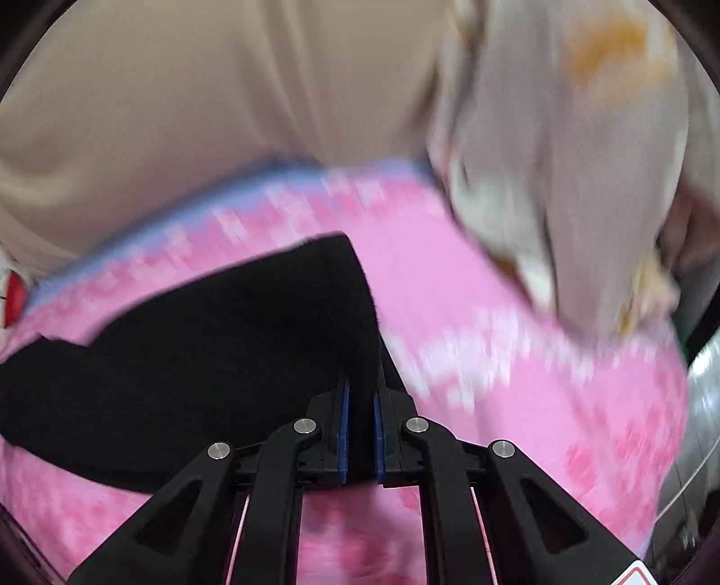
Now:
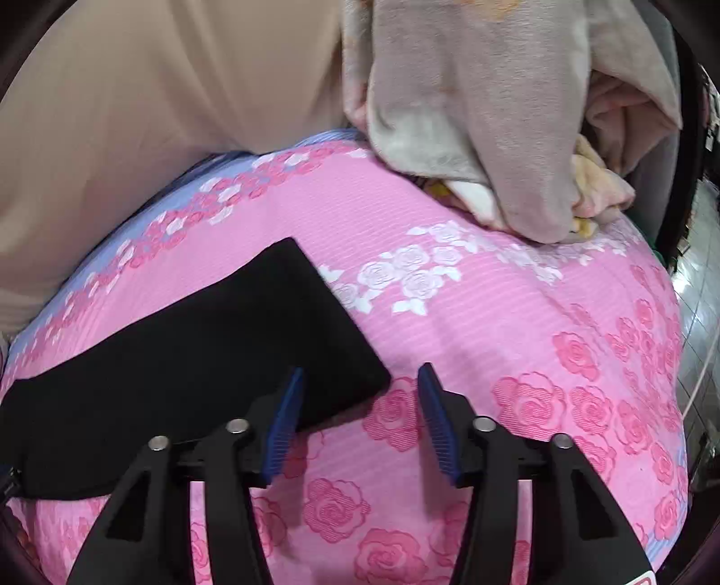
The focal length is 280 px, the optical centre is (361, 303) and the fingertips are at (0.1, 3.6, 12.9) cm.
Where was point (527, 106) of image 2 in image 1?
[609, 207]
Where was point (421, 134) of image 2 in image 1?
[502, 205]
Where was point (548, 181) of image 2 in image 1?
[608, 283]
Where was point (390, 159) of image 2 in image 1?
[466, 222]
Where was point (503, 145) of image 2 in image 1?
[577, 237]
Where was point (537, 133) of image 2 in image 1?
[611, 235]
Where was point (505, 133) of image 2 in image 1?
[581, 227]
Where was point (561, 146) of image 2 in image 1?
[630, 254]
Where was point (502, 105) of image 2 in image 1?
[586, 200]
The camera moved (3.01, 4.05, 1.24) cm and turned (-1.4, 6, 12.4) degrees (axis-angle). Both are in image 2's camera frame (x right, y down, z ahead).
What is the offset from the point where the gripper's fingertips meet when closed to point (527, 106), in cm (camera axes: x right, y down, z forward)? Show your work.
In image 1: (609, 207)
Lens distortion: too large to triangulate
Estimated depth ≈ 16.2 cm
Right of the camera ≈ 14.2 cm
Down from the camera ≈ -16.8 cm
Offset = (right, down, depth) − fingertips = (14.2, -16.8, 16.2) − (0.1, 3.6, 12.9) = (14.1, -20.4, 3.3) cm
If I closed now, would that point be between the fingertips? no
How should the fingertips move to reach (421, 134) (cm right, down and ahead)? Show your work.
In image 1: (502, 205)
Lens distortion: too large to triangulate
Estimated depth ≈ 26.1 cm
Right of the camera ≈ 6.6 cm
Down from the camera ≈ -18.4 cm
Offset = (right, down, depth) − fingertips = (6.6, -18.4, 26.1) − (0.1, 3.6, 12.9) = (6.5, -22.0, 13.2) cm
If I closed now, would that point be between the fingertips? no
